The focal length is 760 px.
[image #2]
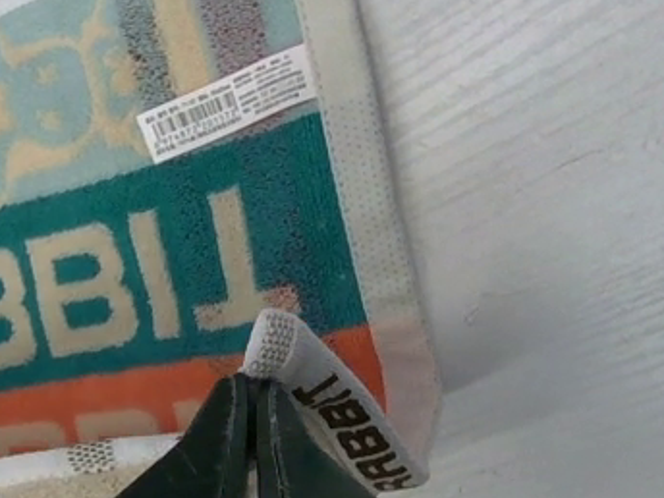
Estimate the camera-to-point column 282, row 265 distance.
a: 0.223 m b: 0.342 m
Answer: a
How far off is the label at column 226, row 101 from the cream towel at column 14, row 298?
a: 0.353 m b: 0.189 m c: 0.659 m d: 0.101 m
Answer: d
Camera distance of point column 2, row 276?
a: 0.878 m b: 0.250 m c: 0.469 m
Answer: b
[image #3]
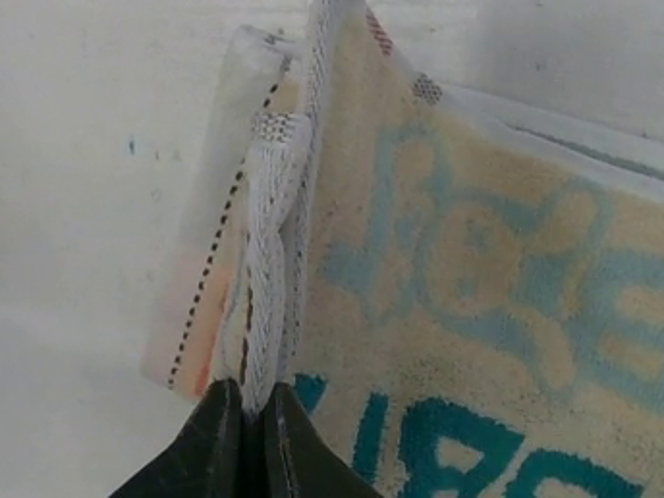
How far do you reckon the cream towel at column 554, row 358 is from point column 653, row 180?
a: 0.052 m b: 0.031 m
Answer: a
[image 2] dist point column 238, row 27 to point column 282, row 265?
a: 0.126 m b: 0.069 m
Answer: b
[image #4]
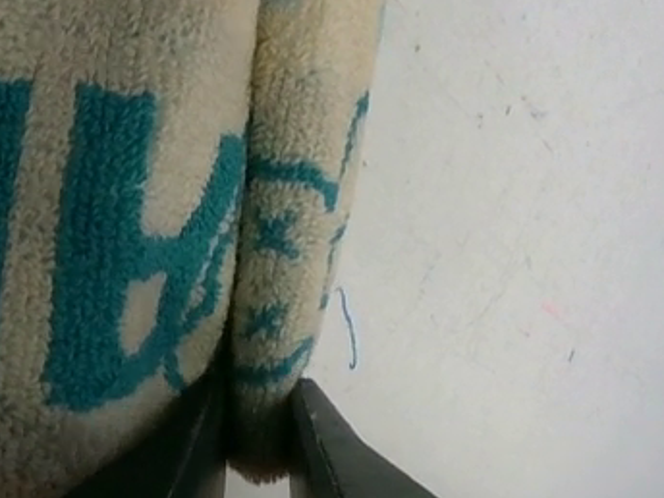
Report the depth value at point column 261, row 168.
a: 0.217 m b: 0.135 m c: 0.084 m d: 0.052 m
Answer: b
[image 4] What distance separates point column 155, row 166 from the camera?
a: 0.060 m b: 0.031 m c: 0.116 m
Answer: c
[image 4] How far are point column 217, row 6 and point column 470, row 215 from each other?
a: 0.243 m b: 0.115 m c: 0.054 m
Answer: b
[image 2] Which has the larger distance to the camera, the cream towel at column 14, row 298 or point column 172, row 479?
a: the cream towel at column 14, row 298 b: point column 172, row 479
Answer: a
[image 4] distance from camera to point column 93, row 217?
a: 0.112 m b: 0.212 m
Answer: a
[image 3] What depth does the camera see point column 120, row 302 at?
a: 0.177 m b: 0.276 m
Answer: b
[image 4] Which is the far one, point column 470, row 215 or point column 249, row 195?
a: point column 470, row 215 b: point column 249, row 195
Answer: a
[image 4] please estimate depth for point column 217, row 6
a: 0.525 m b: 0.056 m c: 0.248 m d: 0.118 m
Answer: d
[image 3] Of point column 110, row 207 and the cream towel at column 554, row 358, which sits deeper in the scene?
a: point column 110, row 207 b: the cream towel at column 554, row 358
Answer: a
